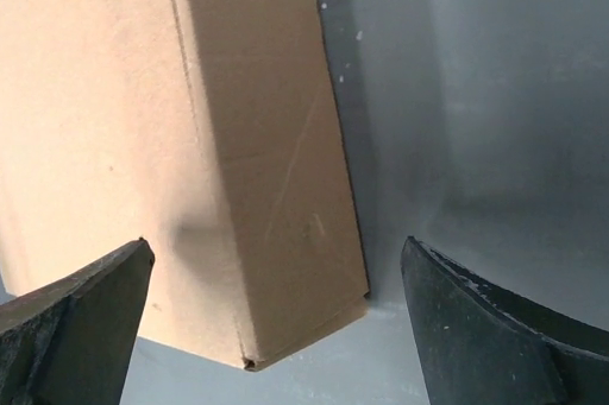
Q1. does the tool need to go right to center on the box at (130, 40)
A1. Nope

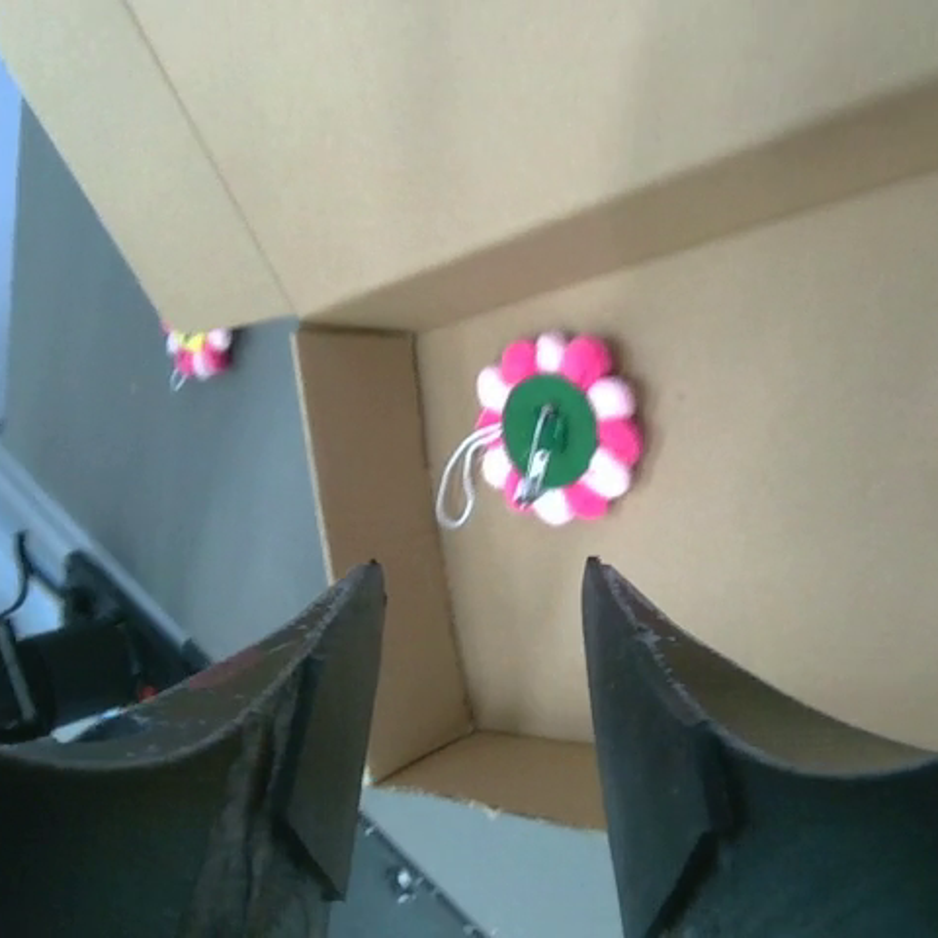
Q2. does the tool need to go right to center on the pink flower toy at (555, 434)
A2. Yep

